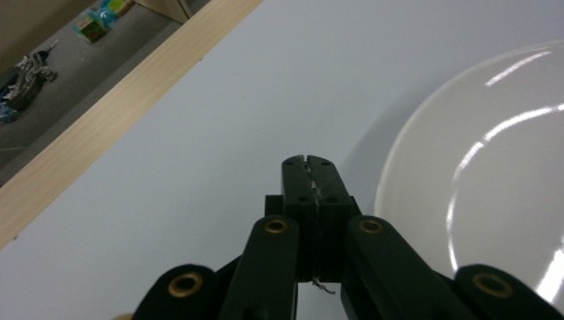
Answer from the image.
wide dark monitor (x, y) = no wide dark monitor in this image
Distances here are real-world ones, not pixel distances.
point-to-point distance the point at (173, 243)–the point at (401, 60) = 7.5 inches
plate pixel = (492, 167)
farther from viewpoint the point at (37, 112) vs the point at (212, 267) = the point at (37, 112)
